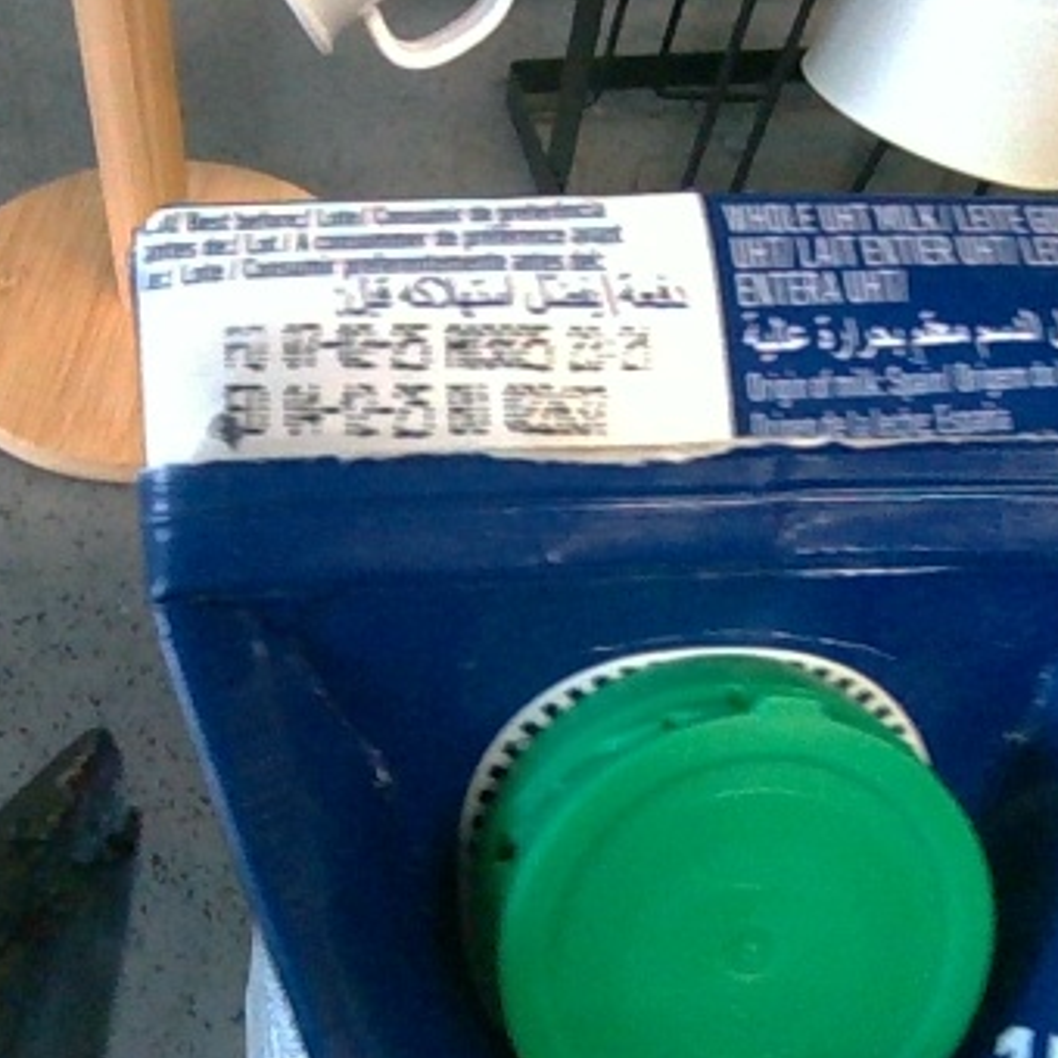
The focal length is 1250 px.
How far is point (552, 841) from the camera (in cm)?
6.8
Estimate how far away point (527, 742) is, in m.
0.075
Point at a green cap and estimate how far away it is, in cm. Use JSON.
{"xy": [720, 916], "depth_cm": 7.0}
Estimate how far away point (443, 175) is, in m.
0.422
